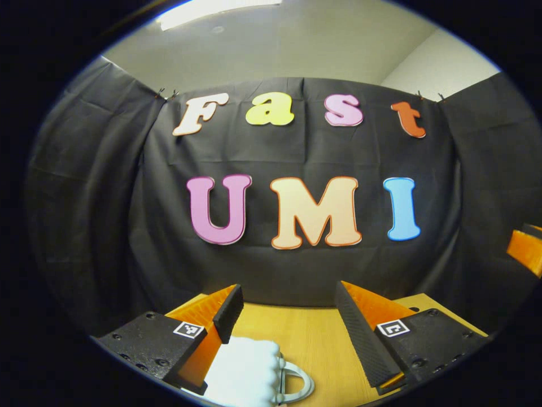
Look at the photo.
> how far is the point at (x=406, y=185) from the point at (x=350, y=224) in real life
~12.8 inches.
> Estimate the real-world distance between the point at (x=170, y=204) and the point at (x=320, y=218).
~26.5 inches.
> How far does the camera sit from the point at (x=170, y=204)?
~30.1 inches.
> i need the depth for the point at (x=393, y=288)
~21.9 inches.
> Estimate the real-world distance between the point at (x=218, y=163) and the point at (x=361, y=129).
~25.2 inches.
